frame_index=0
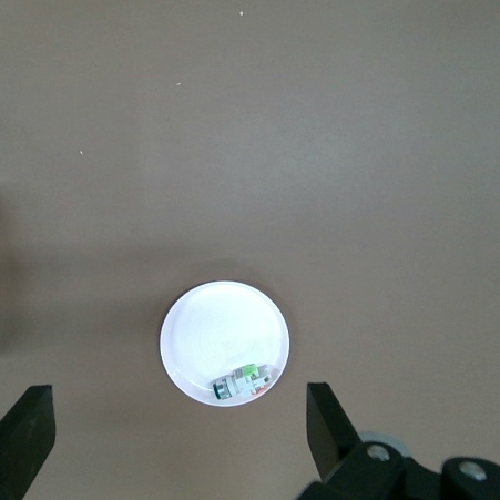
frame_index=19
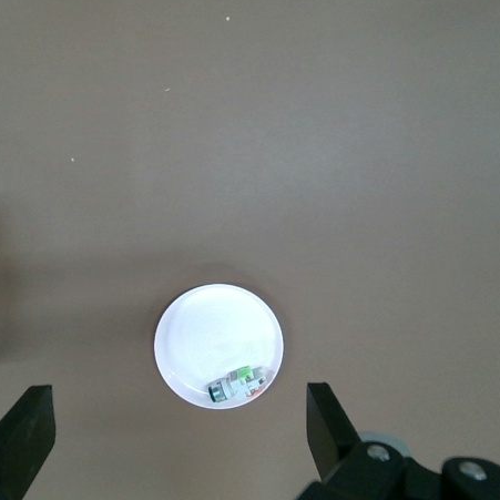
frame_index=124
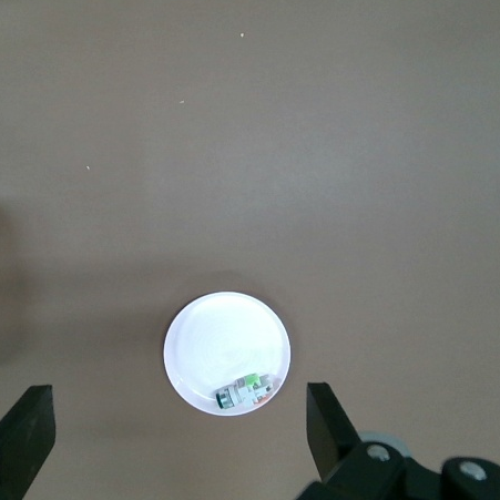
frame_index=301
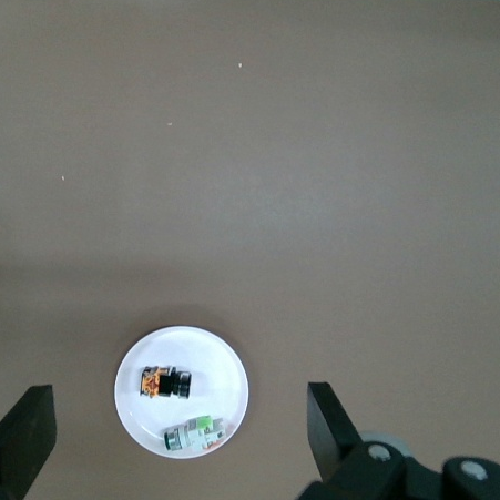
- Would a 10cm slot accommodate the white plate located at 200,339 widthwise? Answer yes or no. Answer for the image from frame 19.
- No.
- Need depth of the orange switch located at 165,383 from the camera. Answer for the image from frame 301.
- 57.5cm from the camera.
